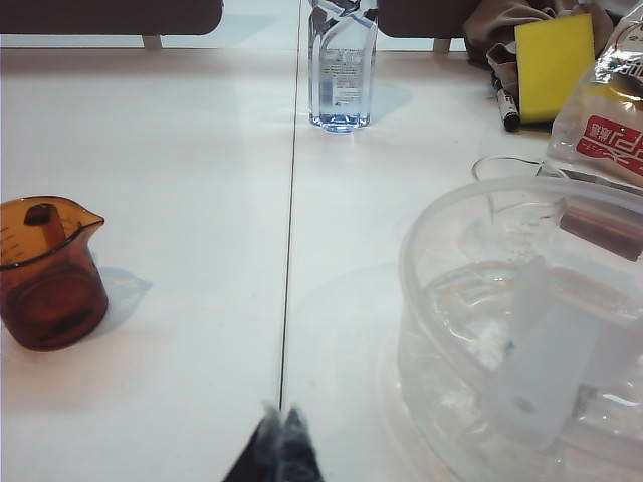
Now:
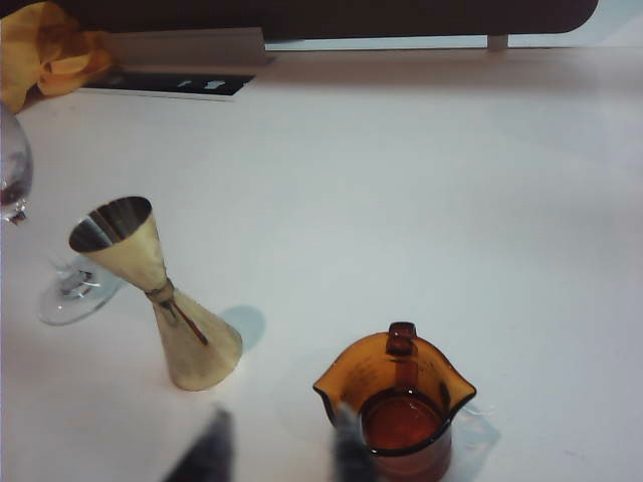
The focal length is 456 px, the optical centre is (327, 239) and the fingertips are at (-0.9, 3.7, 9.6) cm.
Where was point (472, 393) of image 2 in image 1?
[100, 220]
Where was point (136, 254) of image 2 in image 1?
out of view
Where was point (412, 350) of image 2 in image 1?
[52, 213]
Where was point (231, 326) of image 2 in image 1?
out of view
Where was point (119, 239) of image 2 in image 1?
out of view
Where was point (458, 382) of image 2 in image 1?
[89, 216]
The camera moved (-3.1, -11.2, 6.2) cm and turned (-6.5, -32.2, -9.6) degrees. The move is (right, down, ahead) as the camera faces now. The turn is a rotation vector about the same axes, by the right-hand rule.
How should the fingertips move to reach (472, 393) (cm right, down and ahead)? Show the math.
In image 1: (100, 220)
Lens distortion: small
Without the rotation = (100, 220) rotated by (6.5, 32.2, 9.6) degrees = (381, 157)
Shift in y = 157 - 393 = -236 px
Pixels from centre = 157 - 239 = -82 px
Depth = (focal length * move down - pixels from centre * move ahead) / shift = (456 * (-11.2) - (-82) * 6.2) / (-236) = (-5107.2 - (-508.4)) / (-236) = -4598.8 / (-236) = 19.5 cm
Right of the camera = (x - centre x) * depth / focal length = (472 - 327) * 19.5 / 456 = 6.2 cm
Down from the camera = (y - centre y) * depth / focal length = (393 - 239) * 19.5 / 456 = 6.6 cm
From the fingertips = (right, down, depth) - fingertips = (6.2, 6.6, 19.5) - (-0.9, 3.7, 9.6) = (7.1, 2.9, 9.9) cm
Is that point where the fingertips would close? no
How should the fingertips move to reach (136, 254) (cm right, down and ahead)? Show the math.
In image 1: out of view, so can't triangulate
Depth by eye ~ 23.5 cm
Right of the camera = (x - centre x) * depth / focal length = (136 - 327) * 23.5 / 456 = -9.8 cm
Down from the camera = (y - centre y) * depth / focal length = (254 - 239) * 23.5 / 456 = 0.8 cm
From the fingertips = (right, down, depth) - fingertips = (-9.8, 0.8, 23.5) - (-0.9, 3.7, 9.6) = (-8.9, -2.9, 13.9) cm
Is that point where the fingertips would close? no
